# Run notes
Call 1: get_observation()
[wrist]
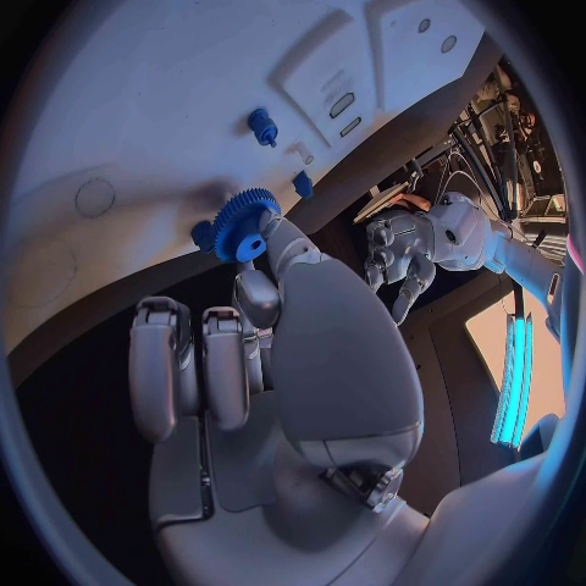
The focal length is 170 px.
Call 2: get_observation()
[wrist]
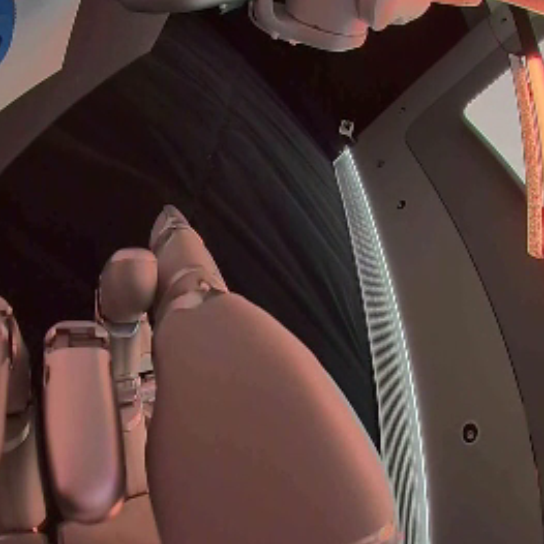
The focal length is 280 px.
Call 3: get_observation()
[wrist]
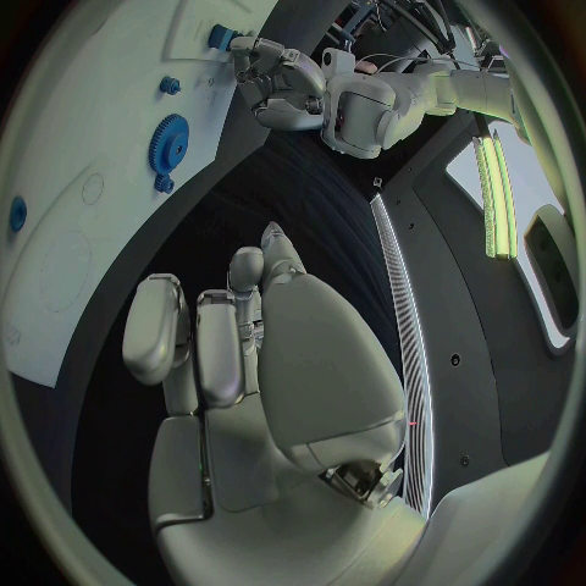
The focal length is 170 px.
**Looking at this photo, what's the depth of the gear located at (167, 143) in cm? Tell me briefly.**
Approximately 12.2 cm.

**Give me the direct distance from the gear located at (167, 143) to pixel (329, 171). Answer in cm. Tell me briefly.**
Looks like 233.5 cm.

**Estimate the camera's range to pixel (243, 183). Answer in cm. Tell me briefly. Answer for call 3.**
Somewhere near 86.5 cm.

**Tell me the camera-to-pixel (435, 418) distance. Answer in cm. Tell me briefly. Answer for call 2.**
129.4 cm, roughly.

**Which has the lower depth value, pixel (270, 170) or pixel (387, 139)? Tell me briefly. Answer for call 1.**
Pixel (270, 170), I think.

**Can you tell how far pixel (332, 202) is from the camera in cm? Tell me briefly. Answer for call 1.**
Pixel (332, 202) sits about 39.3 cm away.

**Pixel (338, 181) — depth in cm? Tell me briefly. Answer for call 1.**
Approximately 27.7 cm.

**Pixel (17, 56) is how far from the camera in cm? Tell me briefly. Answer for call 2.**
The depth is 15.6 cm.

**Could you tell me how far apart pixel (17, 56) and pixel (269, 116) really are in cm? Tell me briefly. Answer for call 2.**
Roughly 215.1 cm in a straight line.

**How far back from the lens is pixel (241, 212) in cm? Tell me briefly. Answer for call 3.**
It's roughly 77.6 cm from the lens.

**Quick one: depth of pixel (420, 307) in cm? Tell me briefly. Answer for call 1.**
Depth: 242.2 cm.

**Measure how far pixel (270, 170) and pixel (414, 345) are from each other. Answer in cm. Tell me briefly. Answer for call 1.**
I'd say 266.4 cm.

